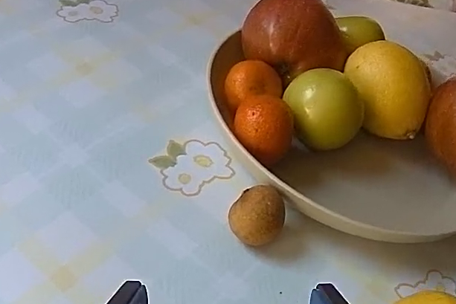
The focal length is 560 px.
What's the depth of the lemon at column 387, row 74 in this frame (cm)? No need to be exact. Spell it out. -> thirty-two centimetres
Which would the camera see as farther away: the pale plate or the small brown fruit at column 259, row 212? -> the pale plate
